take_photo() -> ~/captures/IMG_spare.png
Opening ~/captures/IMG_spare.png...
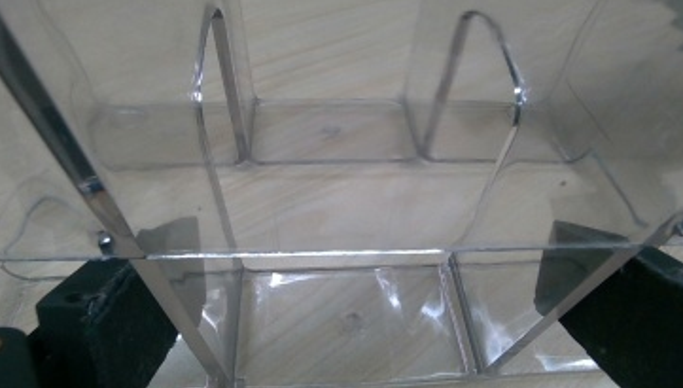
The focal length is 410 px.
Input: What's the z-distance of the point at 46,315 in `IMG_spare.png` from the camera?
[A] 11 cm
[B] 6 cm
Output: [B] 6 cm
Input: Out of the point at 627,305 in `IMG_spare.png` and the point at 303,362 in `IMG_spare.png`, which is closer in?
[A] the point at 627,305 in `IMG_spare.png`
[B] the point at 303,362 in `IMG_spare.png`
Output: [A] the point at 627,305 in `IMG_spare.png`
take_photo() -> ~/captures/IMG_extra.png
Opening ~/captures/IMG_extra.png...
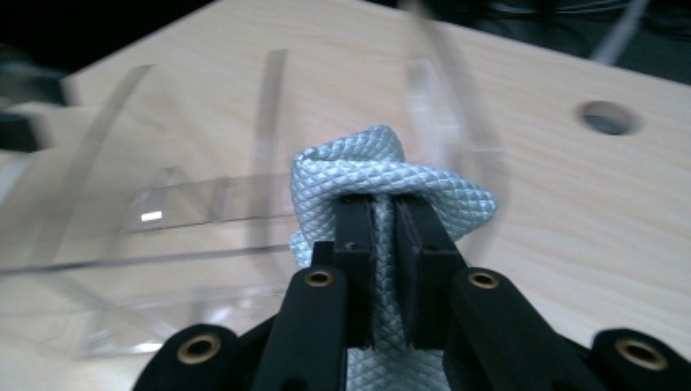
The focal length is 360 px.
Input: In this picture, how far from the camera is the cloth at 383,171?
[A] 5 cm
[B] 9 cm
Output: [B] 9 cm
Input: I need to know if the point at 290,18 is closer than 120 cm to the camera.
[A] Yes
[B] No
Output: [A] Yes
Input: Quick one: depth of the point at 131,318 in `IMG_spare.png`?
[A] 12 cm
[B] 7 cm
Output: [B] 7 cm
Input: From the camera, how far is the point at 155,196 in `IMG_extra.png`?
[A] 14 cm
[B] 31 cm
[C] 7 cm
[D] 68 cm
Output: [B] 31 cm
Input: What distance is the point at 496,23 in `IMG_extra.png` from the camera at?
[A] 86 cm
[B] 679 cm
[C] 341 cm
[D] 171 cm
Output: [D] 171 cm
